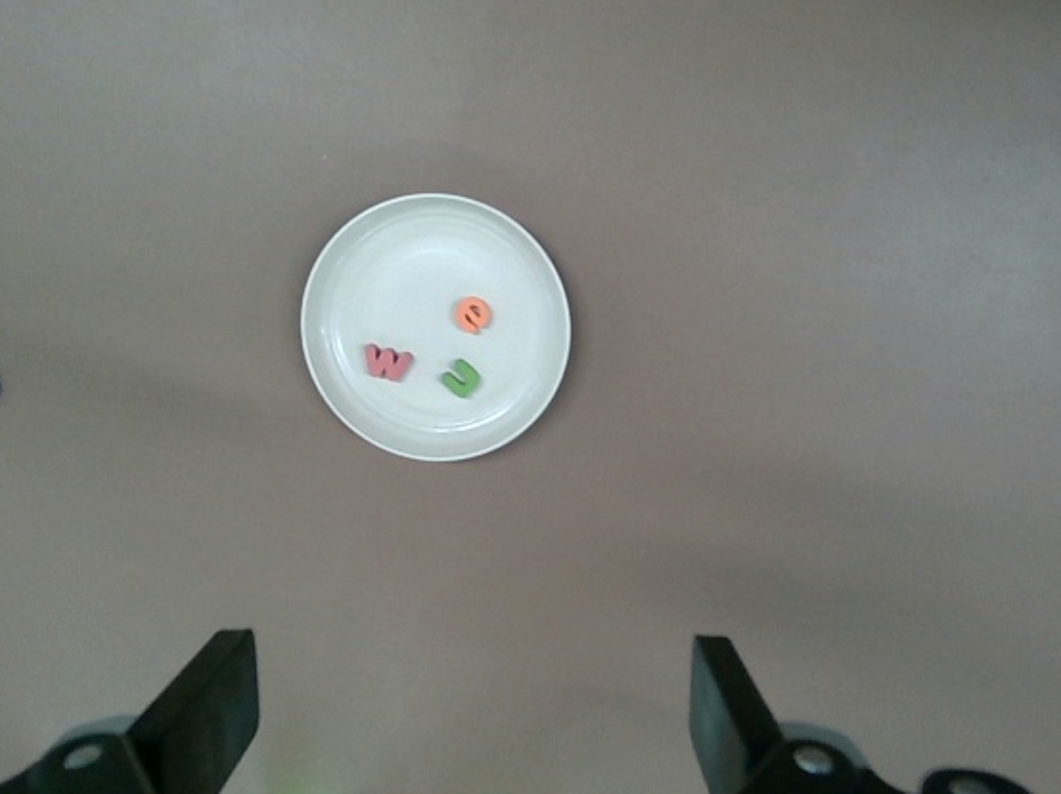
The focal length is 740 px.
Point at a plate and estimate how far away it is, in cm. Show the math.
Position in the image: (395, 278)
Opposite edges: (301, 327), (569, 327)
Size in the image = 569 - 301 = 268 px
Actual size: about 19.9 cm
Distance = focal length * actual size / size in the image = 740 * 19.9 / 268 = 54.9 cm
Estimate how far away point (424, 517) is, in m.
0.603
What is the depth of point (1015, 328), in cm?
54.8
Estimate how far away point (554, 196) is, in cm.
54.5
